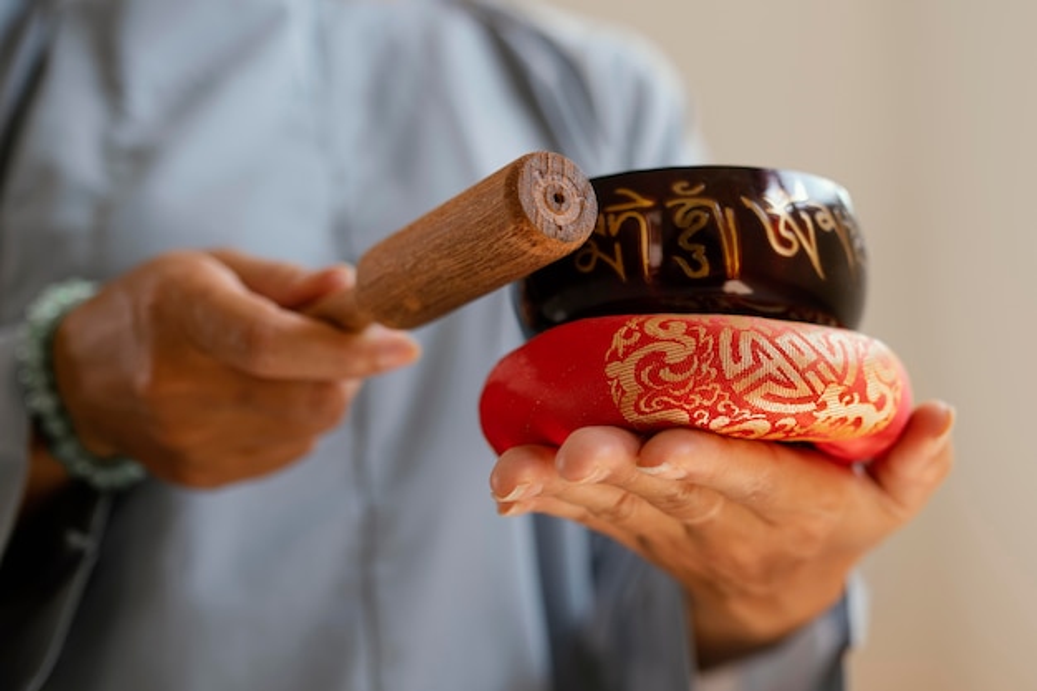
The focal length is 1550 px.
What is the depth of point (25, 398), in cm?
64.1
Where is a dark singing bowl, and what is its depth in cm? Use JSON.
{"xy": [709, 249], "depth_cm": 45.2}
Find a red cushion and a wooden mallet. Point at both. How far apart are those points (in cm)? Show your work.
Red cushion: pixel (699, 381), depth ≈ 42.7 cm
Wooden mallet: pixel (469, 246), depth ≈ 43.9 cm
Gap in the image plane ≈ 7.5 cm
Depth gap = 43.9 − 42.7 = 1.2 cm
Distance = √(gap in the image plane² + depth gap²) = √(7.5² + 1.2²) = 7.6 cm
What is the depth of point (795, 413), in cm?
43.3
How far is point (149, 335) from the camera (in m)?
0.61
